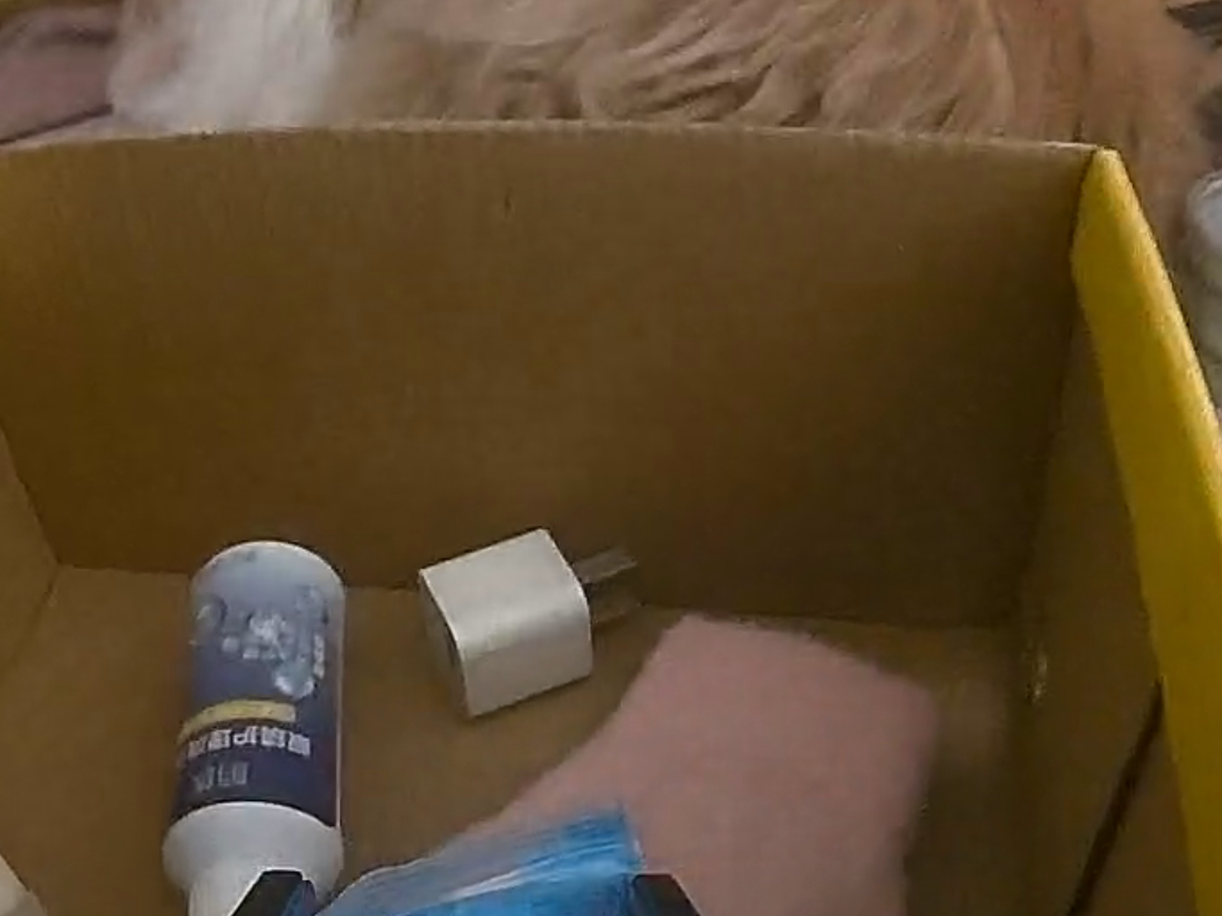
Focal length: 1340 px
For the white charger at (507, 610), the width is 3.2 cm.
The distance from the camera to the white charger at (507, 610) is 26.8 cm.
